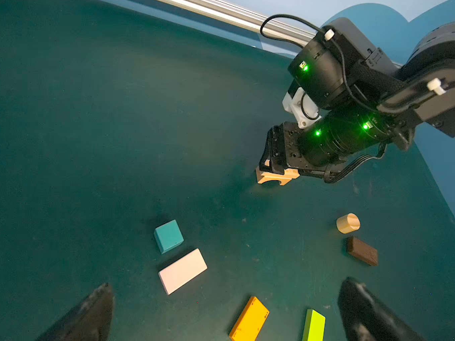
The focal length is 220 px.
If the arm carries something sideways from the lime green brick located at <315, 320> to the teal cube located at <169, 237>, which direction does it move across the picture, left or right? Return JSON. Answer: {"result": "left"}
Which direction, left or right, is a sideways-moving arm going if it passes over the lime green brick located at <315, 320> before the teal cube located at <169, 237>? Return JSON. Answer: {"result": "left"}
